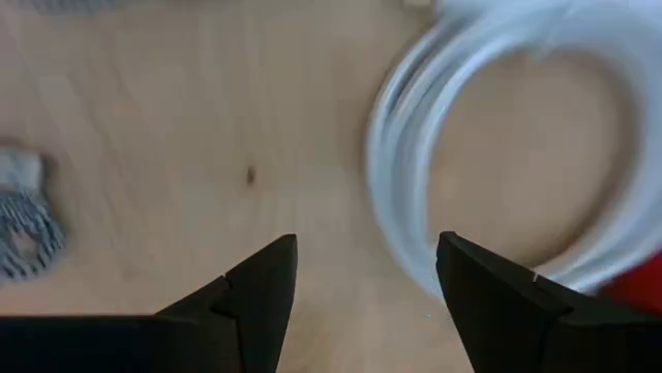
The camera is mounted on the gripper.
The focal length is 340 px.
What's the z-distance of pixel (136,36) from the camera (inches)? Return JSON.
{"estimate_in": 4.1}
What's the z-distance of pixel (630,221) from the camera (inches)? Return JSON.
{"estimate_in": 6.0}
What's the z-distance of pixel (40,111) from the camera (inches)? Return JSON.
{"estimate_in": 4.3}
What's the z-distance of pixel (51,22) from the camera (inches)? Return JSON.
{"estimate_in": 3.9}
